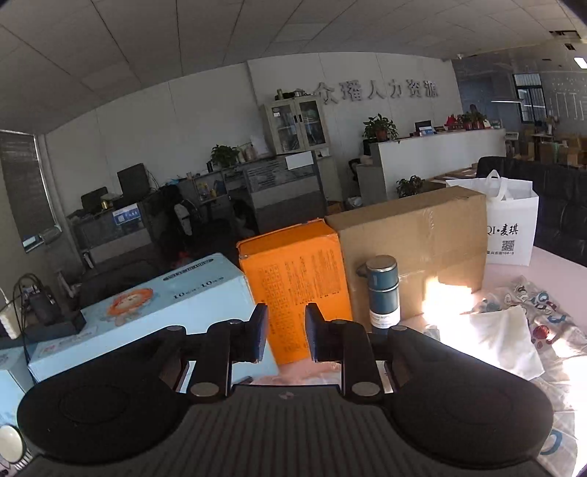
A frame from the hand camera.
Query: Who's farther from the camera here, the white bag near (509,224) or the blue box near (147,312)?
Result: the white bag
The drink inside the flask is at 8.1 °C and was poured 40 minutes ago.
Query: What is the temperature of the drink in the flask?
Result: 8.1 °C
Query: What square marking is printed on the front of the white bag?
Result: A QR code
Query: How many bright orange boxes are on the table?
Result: One
Query: The blue box near (147,312) to the cardboard box near (415,239), how far? Roughly is fine.
Result: approx. 55 centimeters
Query: Is point (398,35) more distant from the camera than 140 centimeters? Reply YES or NO.
Result: YES
Query: What's the camera depth reading for the teal flask near (382,289)? Roughly is fine.
Result: approx. 50 centimeters
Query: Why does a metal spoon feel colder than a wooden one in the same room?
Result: Metal conducts heat away from your hand faster than wood does.
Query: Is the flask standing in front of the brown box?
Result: Yes, the flask stands in front of the brown box.
